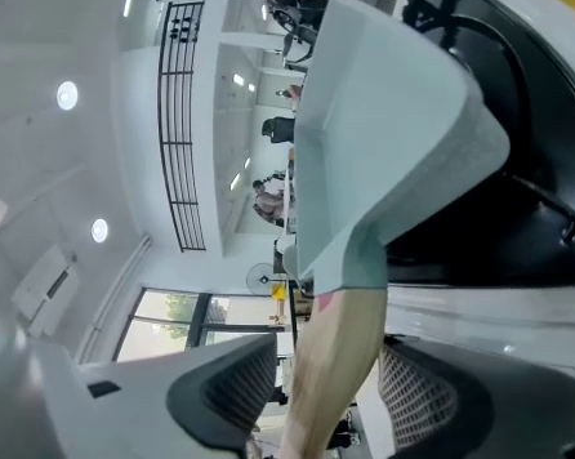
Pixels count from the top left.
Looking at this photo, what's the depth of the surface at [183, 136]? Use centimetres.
393.8 centimetres.
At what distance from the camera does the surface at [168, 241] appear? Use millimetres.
5398 millimetres.
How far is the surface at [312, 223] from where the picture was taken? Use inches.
6.5 inches.
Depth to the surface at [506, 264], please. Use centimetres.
4.7 centimetres.
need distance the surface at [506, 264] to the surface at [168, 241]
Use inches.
253.1 inches.
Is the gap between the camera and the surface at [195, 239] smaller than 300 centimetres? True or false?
False.
